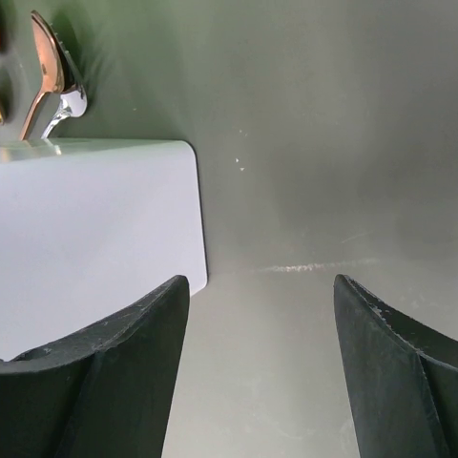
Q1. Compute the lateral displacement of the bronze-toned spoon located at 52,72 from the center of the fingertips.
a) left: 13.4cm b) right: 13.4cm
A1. a

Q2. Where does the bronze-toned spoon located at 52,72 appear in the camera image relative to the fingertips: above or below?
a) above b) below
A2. a

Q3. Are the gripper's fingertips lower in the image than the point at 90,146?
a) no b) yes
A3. b

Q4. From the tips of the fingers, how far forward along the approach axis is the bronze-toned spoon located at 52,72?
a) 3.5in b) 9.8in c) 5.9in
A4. c

